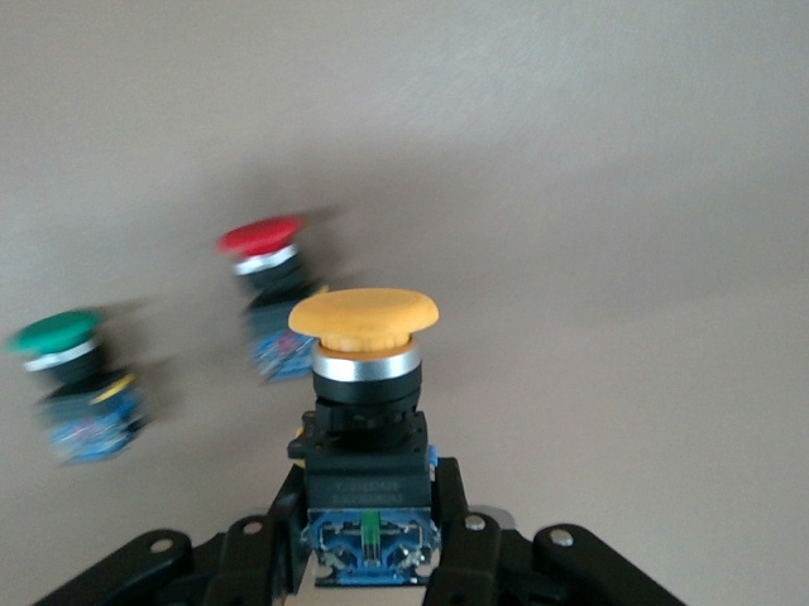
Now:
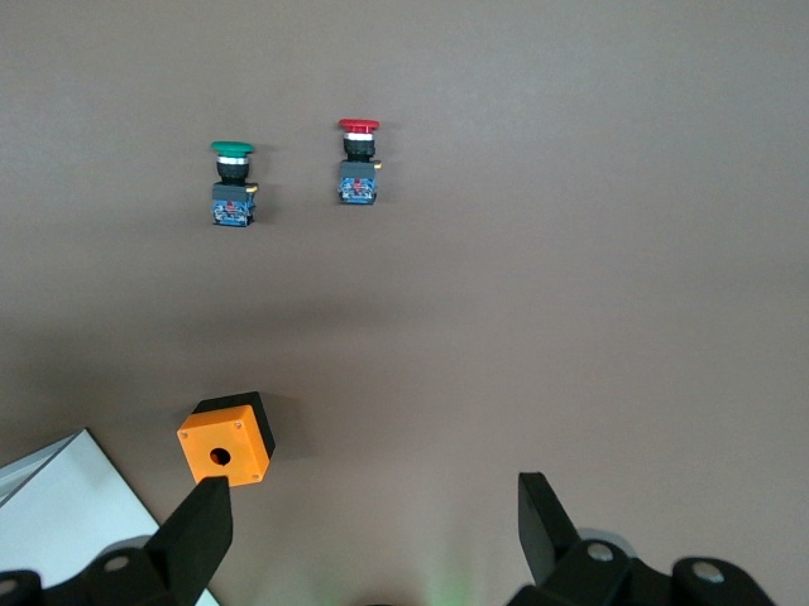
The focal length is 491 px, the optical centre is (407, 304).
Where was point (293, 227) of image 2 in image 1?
[215, 416]
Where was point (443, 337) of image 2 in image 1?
[507, 519]
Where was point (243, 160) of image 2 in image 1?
[88, 345]
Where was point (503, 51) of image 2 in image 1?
[498, 18]
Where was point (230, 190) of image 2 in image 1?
[78, 403]
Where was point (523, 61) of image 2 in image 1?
[542, 26]
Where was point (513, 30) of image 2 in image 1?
out of view
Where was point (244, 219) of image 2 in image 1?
[120, 436]
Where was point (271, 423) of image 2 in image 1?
out of view
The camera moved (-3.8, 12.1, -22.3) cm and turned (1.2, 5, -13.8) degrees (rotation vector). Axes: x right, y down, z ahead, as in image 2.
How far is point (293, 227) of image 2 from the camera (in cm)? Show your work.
In image 1: (215, 416)
Lens distortion: small
Corrected for the turn = (215, 416) rotated by (-1.2, -5, 13.8) degrees = (139, 375)
Shift in x = 139 - 293 = -154 px
Pixels from centre = 139 - 407 = -268 px
Depth = (focal length * move right - pixels from centre * move ahead) / shift = (491 * (-3.8) - (-268) * (-22.3)) / (-154) = (-1865.8 - 5976.4) / (-154) = -7842.2 / (-154) = 50.9 cm
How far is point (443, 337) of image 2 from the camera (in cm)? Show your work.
In image 1: (507, 519)
Lens distortion: small
Corrected for the turn = (507, 519) rotated by (-1.2, -5, 13.8) degrees = (409, 542)
Shift in y = 542 - 337 = 205 px
Pixels from centre = 542 - 304 = 238 px
Depth = (focal length * move down - pixels from centre * move ahead) / shift = (491 * 12.1 - 238 * (-22.3)) / 205 = (5941.1 - (-5307.4)) / 205 = 11248.5 / 205 = 54.9 cm
